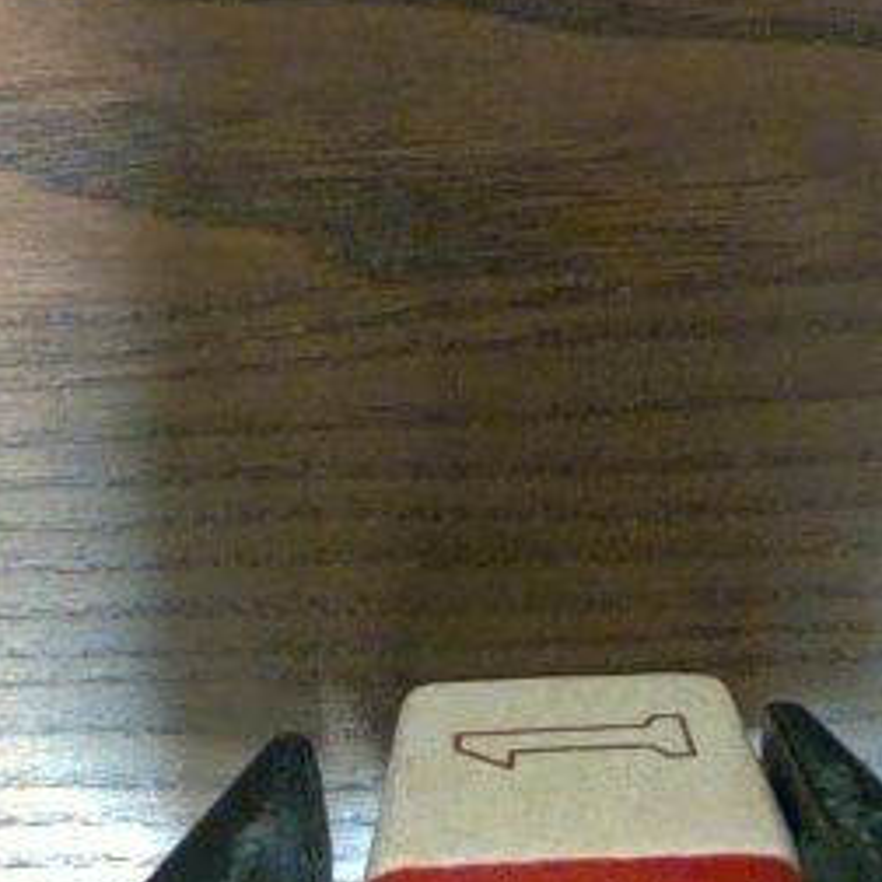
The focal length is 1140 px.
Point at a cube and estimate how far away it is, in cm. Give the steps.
Location: (579, 869)
Opposite edges: (372, 859), (796, 859)
Apparent size = 796 − 372 = 424 px
Actual size ≈ 2.8 cm
Distance from the camera = focal length × actual size ÷ apparent size = 1140 × 2.8 ÷ 424 = 7.5 cm
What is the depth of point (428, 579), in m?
0.102
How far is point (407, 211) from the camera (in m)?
0.097
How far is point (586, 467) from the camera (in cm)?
10.1
